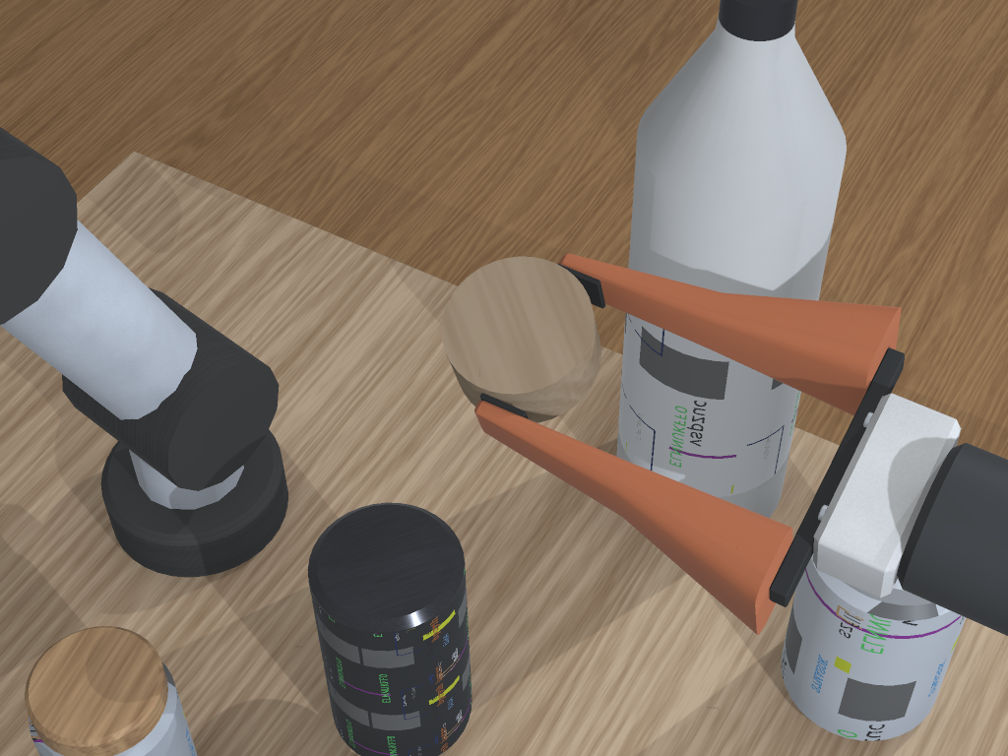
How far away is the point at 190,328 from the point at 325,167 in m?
1.181

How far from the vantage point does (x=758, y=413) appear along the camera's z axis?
0.770 meters

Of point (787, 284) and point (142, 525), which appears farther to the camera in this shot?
point (142, 525)

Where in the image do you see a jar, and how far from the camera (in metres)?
(105,698), 0.682 metres

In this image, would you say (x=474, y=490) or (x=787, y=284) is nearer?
(x=787, y=284)

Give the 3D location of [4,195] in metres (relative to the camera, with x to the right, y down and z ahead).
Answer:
(-0.174, -0.064, 0.575)

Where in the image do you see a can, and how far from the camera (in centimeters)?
(393, 629), 67.4 centimeters

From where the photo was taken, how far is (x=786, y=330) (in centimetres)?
52.4

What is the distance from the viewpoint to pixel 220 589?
830 mm

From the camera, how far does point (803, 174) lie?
2.194 feet

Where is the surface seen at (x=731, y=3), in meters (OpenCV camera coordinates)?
(0.087, -0.144, 0.634)

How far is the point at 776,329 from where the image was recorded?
1.723 feet

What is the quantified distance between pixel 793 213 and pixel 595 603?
0.243 meters

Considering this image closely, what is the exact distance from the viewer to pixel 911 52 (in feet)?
6.756

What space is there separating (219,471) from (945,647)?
0.343m

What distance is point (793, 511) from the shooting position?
0.857 meters

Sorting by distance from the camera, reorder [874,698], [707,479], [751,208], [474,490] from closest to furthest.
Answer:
[751,208] < [874,698] < [707,479] < [474,490]

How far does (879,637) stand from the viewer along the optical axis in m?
0.698

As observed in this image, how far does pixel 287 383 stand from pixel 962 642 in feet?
1.257
